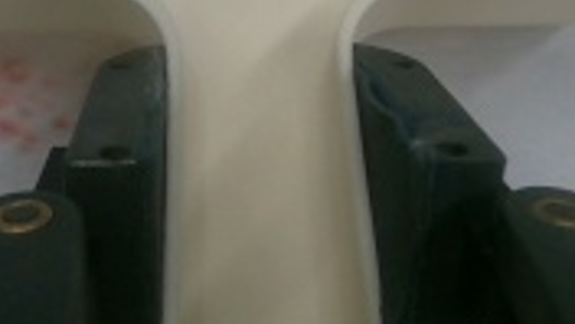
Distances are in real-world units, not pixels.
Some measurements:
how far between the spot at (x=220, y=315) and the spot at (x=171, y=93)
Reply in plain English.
That's roughly 1.2 in.
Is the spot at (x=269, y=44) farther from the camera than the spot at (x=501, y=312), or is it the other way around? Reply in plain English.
the spot at (x=269, y=44)
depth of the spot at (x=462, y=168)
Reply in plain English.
Maybe 2.9 in.
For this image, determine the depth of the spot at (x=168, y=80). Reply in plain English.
It's roughly 3.7 in from the lens.
